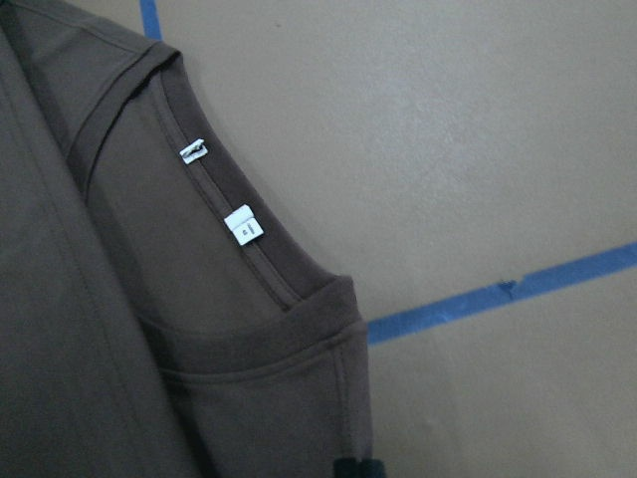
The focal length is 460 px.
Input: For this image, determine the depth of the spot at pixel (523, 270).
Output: 0.197 meters or so.
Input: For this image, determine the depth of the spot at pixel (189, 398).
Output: 0.201 meters or so.
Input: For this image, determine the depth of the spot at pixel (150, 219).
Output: 0.237 meters or so.
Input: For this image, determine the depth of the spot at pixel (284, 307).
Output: 0.205 meters or so.
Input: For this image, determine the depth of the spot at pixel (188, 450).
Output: 0.191 meters or so.
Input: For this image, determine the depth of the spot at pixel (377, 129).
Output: 0.233 meters or so.
